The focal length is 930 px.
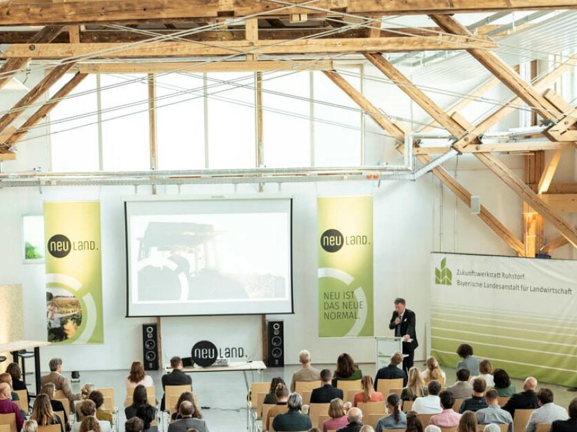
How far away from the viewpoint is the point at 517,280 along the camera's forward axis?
13.4m

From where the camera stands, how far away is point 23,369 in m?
12.8

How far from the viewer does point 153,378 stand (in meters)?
14.1

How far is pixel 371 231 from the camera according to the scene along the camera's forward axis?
47.4 ft

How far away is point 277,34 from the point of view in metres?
11.3

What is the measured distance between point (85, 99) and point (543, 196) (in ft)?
23.3

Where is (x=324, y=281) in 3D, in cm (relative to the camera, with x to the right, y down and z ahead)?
(54, 103, 1450)

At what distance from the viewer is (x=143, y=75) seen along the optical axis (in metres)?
14.1

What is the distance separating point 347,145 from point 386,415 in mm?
6405

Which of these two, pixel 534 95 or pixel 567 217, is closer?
pixel 534 95

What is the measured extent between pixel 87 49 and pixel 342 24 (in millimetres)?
3118

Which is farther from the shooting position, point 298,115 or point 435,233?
point 435,233

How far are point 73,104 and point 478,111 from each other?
6494 millimetres

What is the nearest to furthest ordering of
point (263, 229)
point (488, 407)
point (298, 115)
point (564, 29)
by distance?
point (488, 407), point (564, 29), point (298, 115), point (263, 229)

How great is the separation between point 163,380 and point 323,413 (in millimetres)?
1817

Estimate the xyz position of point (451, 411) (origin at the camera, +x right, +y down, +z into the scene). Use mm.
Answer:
(1404, 1696, 8201)

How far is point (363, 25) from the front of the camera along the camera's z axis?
7.74 m

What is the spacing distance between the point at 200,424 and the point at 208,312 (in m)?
6.33

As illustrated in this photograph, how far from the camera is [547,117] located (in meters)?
9.95

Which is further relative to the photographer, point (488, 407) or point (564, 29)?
point (564, 29)

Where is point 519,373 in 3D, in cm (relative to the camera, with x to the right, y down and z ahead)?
(328, 225, 1358)

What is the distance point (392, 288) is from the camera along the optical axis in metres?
15.2

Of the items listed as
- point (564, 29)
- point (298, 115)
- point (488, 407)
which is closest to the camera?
point (488, 407)
